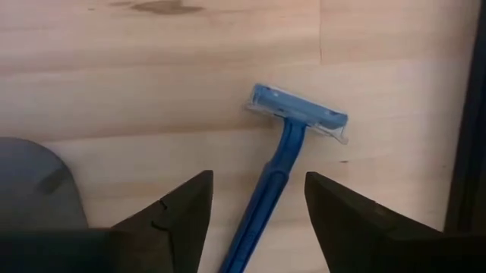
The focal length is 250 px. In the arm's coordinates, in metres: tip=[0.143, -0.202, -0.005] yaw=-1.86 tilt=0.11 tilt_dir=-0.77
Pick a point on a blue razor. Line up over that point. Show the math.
Blue razor: at (285, 164)
Where the gripper would land: (264, 179)
Error right in the image ≈ 0.008 m
Error up in the image ≈ 0.009 m
Image right, in the arm's axes = (cos(yaw), sin(yaw)) = (cos(-1.86), sin(-1.86)) = (-0.285, -0.958)
Image up, in the arm's axes = (-sin(yaw), cos(yaw)) = (0.958, -0.285)
Move = error right × image right + error up × image up = 0.008 × (-0.285, -0.958) + 0.009 × (0.958, -0.285) = (0.006, -0.010) m
New position = tip + move = (0.143, -0.202) + (0.006, -0.010) = (0.149, -0.212) m
Distance to move = √(0.006² + (-0.010)²) = 0.012 m
Already lined up (within 0.02 m)? 0.012 < 0.02, so yes
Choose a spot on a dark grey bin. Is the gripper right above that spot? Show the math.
Dark grey bin: at (31, 182)
Where the gripper would land: (264, 179)
Error right in the image ≈ -0.090 m
Error up in the image ≈ 0.007 m
Image right, in the arm's axes = (cos(yaw), sin(yaw)) = (cos(-1.86), sin(-1.86)) = (-0.285, -0.958)
Image up, in the arm's axes = (-sin(yaw), cos(yaw)) = (0.958, -0.285)
Move = error right × image right + error up × image up = -0.090 × (-0.285, -0.958) + 0.007 × (0.958, -0.285) = (0.032, 0.084) m
New position = tip + move = (0.143, -0.202) + (0.032, 0.084) = (0.175, -0.118) m
Distance to move = √(0.032² + 0.084²) = 0.090 m
Lined up (within 0.02 m)? 0.090 ≥ 0.02, so no
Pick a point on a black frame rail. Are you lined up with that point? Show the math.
Black frame rail: at (467, 114)
Where the gripper would land: (264, 179)
Error right in the image ≈ 0.095 m
Error up in the image ≈ 0.027 m
Image right, in the arm's axes = (cos(yaw), sin(yaw)) = (cos(-1.86), sin(-1.86)) = (-0.285, -0.958)
Image up, in the arm's axes = (-sin(yaw), cos(yaw)) = (0.958, -0.285)
Move = error right × image right + error up × image up = 0.095 × (-0.285, -0.958) + 0.027 × (0.958, -0.285) = (-0.001, -0.099) m
New position = tip + move = (0.143, -0.202) + (-0.001, -0.099) = (0.142, -0.301) m
Distance to move = √((-0.001)² + (-0.099)²) = 0.099 m
Lined up (within 0.02 m)? 0.099 ≥ 0.02, so no
